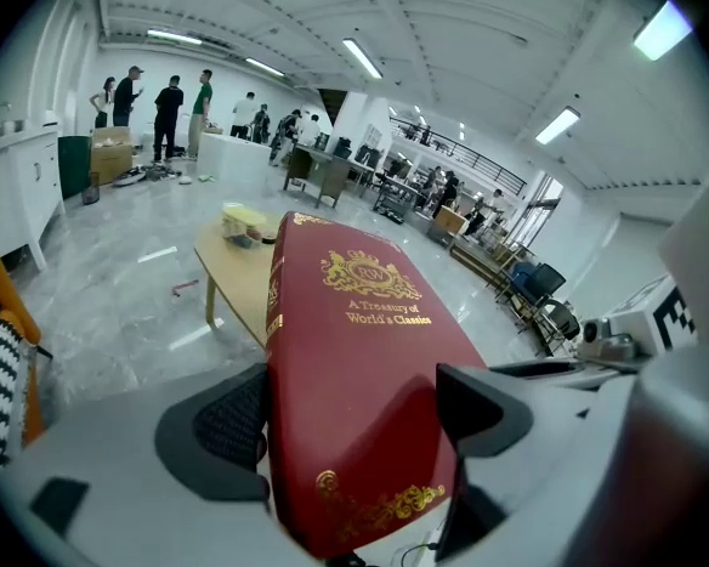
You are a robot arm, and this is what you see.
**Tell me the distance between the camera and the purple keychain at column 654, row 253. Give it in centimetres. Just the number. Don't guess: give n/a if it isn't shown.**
n/a

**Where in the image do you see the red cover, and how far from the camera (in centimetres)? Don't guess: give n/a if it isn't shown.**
column 355, row 387, 9.3 cm

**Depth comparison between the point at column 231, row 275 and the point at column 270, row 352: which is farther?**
point at column 231, row 275

